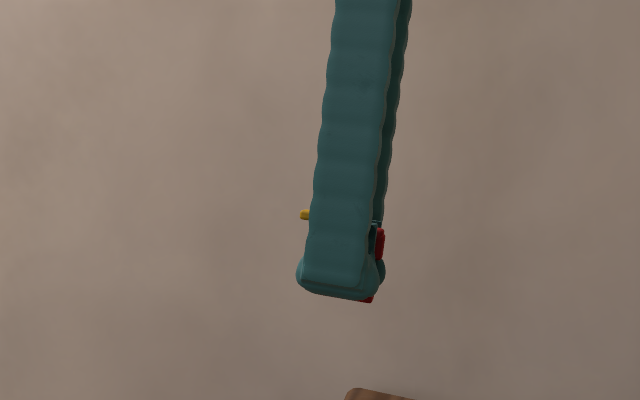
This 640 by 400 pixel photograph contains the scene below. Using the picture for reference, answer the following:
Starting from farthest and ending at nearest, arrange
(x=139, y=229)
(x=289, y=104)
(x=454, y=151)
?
(x=139, y=229) → (x=289, y=104) → (x=454, y=151)

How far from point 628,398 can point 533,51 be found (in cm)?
47.2

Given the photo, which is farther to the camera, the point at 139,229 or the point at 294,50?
the point at 139,229

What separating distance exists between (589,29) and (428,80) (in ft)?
0.701

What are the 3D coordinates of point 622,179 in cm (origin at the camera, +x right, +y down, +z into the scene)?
(39.2, -2.7, 69.6)

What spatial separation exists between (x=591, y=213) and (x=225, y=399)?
59.1 cm

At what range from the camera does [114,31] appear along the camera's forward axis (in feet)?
2.796

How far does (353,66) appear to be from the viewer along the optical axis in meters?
0.288

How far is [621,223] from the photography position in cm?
69.7

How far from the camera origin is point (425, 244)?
75.3 centimetres

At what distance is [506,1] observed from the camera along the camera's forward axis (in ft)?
2.370

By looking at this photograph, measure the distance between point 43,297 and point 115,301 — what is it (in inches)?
5.28

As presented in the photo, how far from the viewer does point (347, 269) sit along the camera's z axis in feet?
0.967

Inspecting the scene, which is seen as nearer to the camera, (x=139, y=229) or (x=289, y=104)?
(x=289, y=104)

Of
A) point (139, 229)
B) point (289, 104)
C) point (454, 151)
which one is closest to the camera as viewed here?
point (454, 151)

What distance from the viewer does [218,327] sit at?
82.4 cm

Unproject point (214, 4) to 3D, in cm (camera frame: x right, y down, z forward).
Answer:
(-16.0, -29.7, 81.4)

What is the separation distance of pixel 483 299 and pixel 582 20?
0.392 metres

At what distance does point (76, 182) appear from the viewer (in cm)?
87.3

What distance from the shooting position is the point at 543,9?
0.712 meters

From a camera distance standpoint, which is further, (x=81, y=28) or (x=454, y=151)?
(x=81, y=28)

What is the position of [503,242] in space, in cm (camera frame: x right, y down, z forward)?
(24.9, 5.8, 73.0)

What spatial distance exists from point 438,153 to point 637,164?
0.824ft
